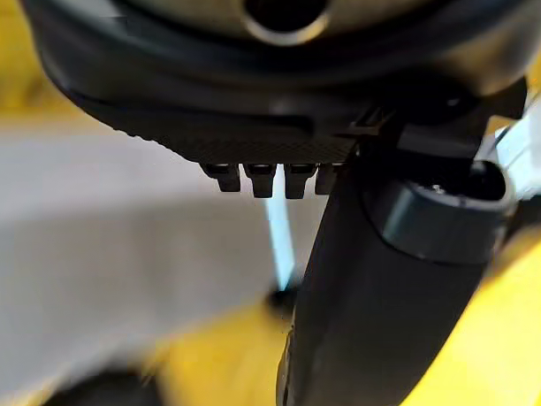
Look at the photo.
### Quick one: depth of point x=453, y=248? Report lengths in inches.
2.1 in

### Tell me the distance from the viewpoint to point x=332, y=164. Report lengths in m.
0.094 m

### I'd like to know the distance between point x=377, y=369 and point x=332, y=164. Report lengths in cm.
6.5 cm

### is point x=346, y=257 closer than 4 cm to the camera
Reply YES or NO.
NO

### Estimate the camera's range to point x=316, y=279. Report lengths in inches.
2.9 in

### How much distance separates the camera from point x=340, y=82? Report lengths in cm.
4.8 cm

